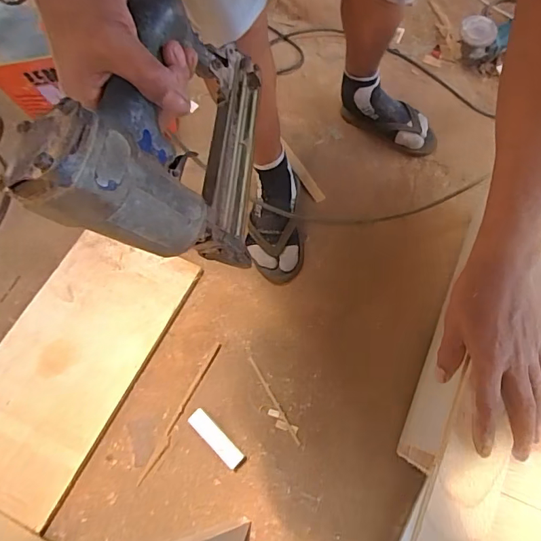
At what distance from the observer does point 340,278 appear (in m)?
0.848

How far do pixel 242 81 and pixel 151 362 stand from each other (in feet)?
1.855

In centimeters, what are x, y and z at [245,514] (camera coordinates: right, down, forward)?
(-2.7, 36.6, 72.6)

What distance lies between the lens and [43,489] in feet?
2.558

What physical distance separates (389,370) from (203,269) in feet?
1.286

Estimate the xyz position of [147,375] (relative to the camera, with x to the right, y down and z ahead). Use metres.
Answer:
(-0.195, 0.173, 0.825)

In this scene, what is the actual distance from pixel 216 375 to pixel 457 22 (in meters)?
1.029

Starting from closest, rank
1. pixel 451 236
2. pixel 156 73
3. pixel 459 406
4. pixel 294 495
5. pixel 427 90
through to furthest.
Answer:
1. pixel 156 73
2. pixel 459 406
3. pixel 294 495
4. pixel 451 236
5. pixel 427 90

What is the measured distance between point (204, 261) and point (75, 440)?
34.4 centimetres

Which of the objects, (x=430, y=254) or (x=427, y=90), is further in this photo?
(x=427, y=90)

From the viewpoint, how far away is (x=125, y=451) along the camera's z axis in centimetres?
79.2

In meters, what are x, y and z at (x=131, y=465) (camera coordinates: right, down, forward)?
(-0.205, 0.302, 0.784)

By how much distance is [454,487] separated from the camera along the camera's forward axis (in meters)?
0.345

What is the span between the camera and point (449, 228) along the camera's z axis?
2.654 feet

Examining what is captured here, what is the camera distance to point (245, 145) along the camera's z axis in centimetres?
38.6

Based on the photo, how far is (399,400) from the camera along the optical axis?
745 mm

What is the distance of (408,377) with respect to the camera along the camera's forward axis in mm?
756

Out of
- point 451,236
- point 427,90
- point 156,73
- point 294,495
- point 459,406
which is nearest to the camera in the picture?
point 156,73

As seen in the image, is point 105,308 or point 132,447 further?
point 105,308

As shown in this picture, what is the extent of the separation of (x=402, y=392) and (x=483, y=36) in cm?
80.8

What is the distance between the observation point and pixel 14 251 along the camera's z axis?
0.956 m

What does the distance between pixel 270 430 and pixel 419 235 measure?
0.442 m

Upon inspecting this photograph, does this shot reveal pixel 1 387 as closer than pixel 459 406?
No
